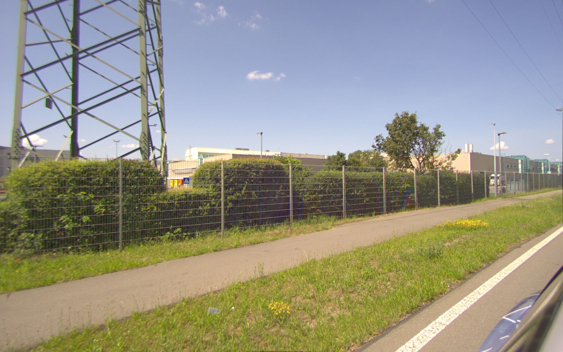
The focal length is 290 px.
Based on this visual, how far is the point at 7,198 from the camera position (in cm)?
671

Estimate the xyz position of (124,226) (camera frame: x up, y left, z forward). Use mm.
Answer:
(-1321, 3877, 7383)

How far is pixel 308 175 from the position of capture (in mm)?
11288

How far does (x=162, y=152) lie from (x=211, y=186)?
15.4ft

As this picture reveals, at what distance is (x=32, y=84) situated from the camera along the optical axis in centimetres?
887

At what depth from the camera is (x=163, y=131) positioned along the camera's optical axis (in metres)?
13.1

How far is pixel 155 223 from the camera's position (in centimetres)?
758

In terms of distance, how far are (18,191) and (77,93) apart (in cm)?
724

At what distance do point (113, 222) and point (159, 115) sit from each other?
6923mm

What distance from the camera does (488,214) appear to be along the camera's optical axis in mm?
10889

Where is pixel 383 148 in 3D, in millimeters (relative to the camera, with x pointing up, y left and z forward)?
(1488, -6881, 18929)

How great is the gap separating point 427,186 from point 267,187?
10.3 meters

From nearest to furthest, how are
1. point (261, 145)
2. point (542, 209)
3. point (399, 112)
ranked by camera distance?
point (542, 209), point (399, 112), point (261, 145)

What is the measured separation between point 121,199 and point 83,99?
826cm

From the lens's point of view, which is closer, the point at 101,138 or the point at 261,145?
the point at 101,138

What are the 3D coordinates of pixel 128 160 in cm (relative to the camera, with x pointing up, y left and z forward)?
(30, 390, 761)

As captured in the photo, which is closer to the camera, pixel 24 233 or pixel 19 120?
pixel 24 233

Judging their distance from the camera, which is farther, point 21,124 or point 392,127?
point 392,127

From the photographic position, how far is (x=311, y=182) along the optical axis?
10.7 metres

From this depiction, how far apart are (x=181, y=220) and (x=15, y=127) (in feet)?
19.0

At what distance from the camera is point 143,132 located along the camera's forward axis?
938cm

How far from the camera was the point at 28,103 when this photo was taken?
938 centimetres

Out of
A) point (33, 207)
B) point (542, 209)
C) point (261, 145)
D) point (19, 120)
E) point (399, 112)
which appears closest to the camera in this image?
point (33, 207)
